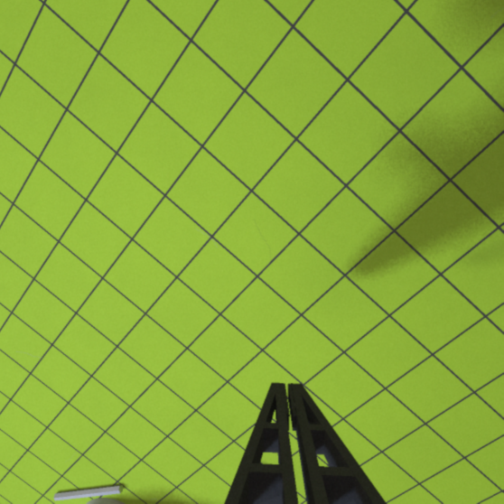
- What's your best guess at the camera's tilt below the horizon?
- ~71°
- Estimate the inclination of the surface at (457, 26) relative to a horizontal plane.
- ~0°
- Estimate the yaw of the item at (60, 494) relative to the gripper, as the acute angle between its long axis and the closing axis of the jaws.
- ~19°
